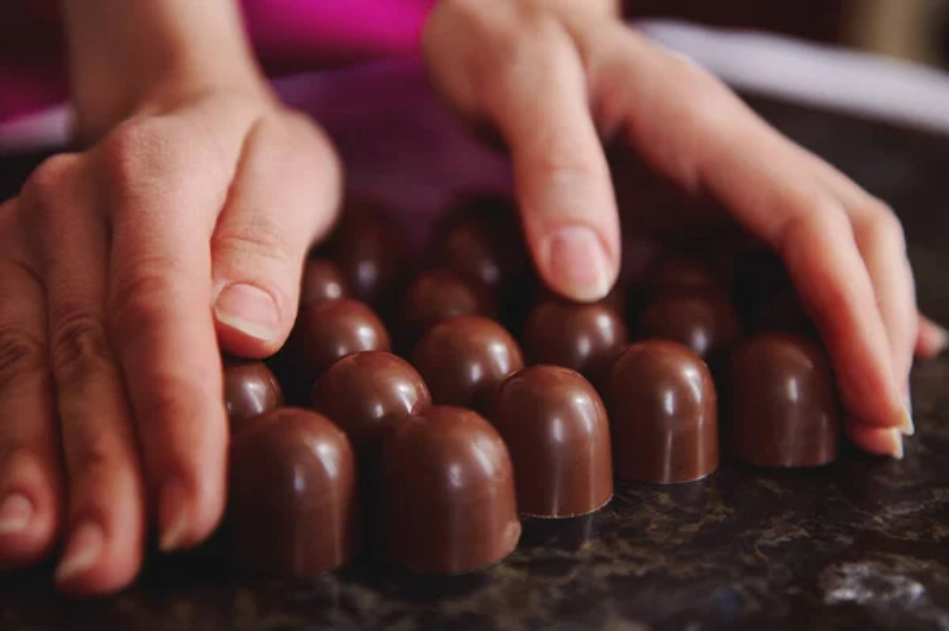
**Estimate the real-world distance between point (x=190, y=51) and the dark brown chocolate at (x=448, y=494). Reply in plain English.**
Approximately 17.9 centimeters.

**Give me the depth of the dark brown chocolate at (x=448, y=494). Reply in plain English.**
Its depth is about 28.0 centimeters.

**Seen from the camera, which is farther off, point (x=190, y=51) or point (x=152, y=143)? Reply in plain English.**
I'd go with point (x=190, y=51).

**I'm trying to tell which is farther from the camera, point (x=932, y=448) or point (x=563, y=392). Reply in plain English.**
That would be point (x=932, y=448).

